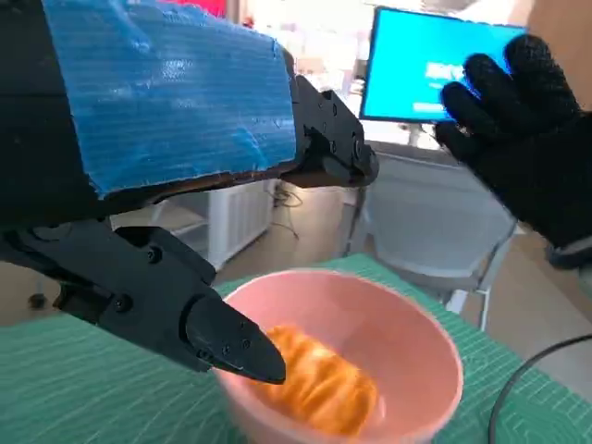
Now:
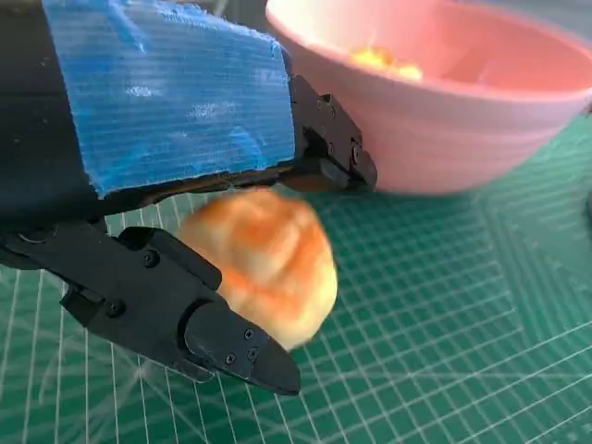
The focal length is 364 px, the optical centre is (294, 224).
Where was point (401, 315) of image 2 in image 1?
out of view
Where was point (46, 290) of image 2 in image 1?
out of view
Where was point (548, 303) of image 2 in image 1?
out of view
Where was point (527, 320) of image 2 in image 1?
out of view
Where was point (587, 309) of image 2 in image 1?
out of view
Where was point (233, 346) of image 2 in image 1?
on the gripper
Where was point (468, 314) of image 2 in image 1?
out of view
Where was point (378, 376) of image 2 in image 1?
out of view
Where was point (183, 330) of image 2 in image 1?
on the gripper
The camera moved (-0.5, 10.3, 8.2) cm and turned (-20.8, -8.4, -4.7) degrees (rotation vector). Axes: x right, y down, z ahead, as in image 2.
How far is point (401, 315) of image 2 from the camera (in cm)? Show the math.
Same point in image 1: out of view, so can't triangulate
Depth by eye: about 17.7 cm
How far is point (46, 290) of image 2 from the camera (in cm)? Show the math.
Same point in image 1: out of view, so can't triangulate
Depth by eye: about 16.5 cm
